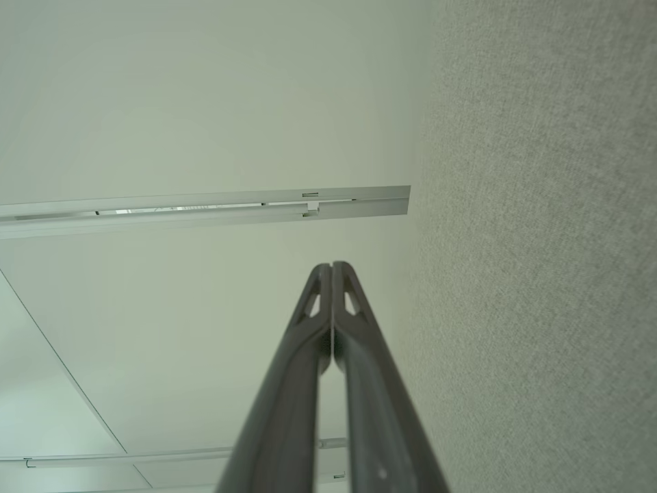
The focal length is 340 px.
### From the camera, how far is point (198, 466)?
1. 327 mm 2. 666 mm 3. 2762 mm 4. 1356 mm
4. 1356 mm

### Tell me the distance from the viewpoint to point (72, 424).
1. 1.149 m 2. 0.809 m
1. 1.149 m

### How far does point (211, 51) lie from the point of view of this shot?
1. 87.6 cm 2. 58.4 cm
2. 58.4 cm

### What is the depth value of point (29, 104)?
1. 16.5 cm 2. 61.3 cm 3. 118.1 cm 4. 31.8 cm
2. 61.3 cm

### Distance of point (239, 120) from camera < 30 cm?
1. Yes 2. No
2. No

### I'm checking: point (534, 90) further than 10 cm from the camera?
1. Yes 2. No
1. Yes

